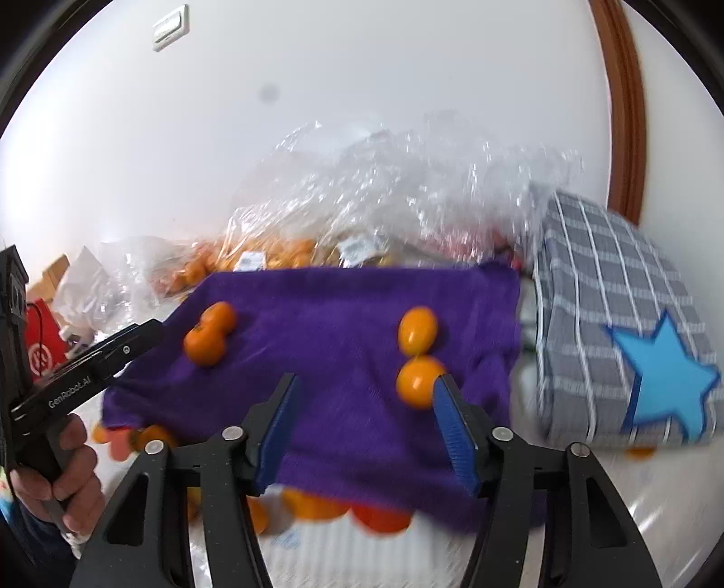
(1) Determine whether the surface at (481,269) is positioned farther from the camera than the surface at (269,125).
Solution: no
(2) Depth estimate for the surface at (353,429), please.
Solution: about 17.9 cm
(3) So is the surface at (191,376) further from the camera than 30 cm, would you say?
Solution: no
(4) As seen in the photo, which lies farther from the camera: the surface at (381,402) or the surface at (529,485)?
Solution: the surface at (381,402)
